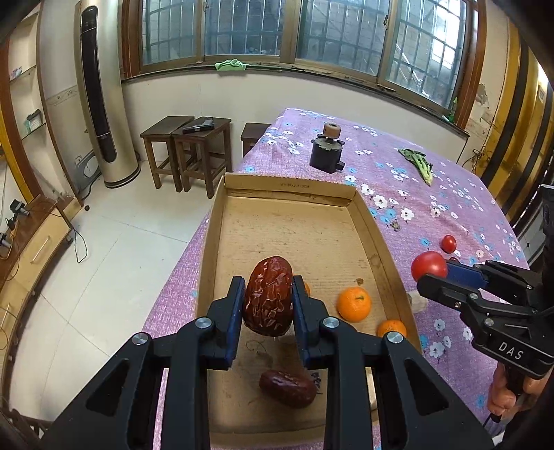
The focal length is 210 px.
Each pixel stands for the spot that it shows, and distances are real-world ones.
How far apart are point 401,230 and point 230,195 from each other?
0.926 feet

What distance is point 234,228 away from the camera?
264 mm

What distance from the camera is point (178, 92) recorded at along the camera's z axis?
1256 mm

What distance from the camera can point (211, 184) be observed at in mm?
1429

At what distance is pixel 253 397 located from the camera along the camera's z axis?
0.14 meters

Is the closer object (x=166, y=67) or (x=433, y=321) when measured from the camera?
(x=433, y=321)

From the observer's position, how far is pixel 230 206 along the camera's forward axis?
0.953ft

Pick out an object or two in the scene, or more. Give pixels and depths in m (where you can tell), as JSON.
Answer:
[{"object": "wrinkled red date", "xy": [268, 296], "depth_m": 0.102}, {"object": "tall standing air conditioner", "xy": [99, 93]}, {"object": "shallow cardboard box", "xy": [287, 189], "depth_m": 0.301}]

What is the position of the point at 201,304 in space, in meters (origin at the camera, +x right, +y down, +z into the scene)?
(-0.054, 0.065, 0.166)

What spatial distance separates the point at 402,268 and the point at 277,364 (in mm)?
213

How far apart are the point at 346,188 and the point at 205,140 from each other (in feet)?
3.54

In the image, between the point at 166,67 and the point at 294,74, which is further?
the point at 166,67

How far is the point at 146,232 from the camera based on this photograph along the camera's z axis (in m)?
1.22

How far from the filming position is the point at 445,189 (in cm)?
43.1

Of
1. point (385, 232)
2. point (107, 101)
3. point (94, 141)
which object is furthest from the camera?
point (94, 141)

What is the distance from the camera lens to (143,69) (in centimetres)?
121.0

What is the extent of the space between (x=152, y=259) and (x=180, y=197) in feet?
1.77

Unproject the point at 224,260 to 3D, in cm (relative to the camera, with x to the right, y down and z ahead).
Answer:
(-4.6, 3.7, 23.1)
